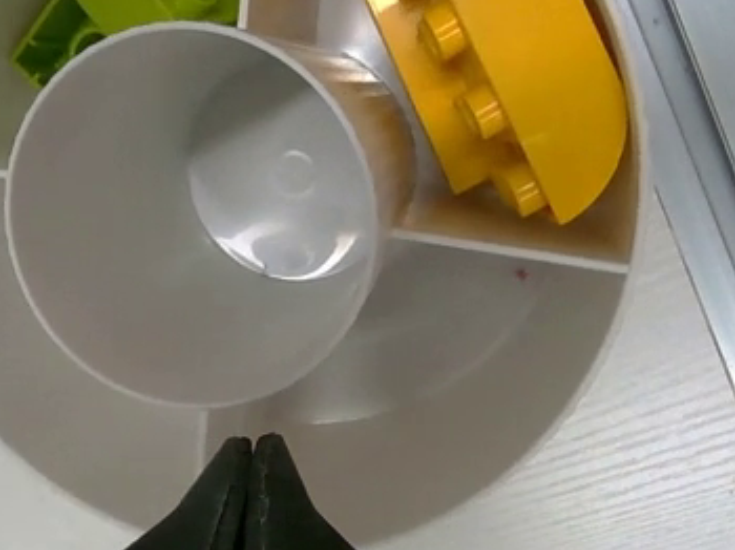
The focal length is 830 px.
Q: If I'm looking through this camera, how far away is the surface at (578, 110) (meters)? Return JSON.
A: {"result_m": 0.147}
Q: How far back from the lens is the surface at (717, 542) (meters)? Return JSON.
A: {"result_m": 0.260}
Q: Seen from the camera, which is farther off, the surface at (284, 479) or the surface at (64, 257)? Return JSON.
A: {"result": "surface at (64, 257)"}
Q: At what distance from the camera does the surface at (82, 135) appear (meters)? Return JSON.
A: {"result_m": 0.144}
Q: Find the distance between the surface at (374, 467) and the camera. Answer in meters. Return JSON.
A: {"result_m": 0.199}
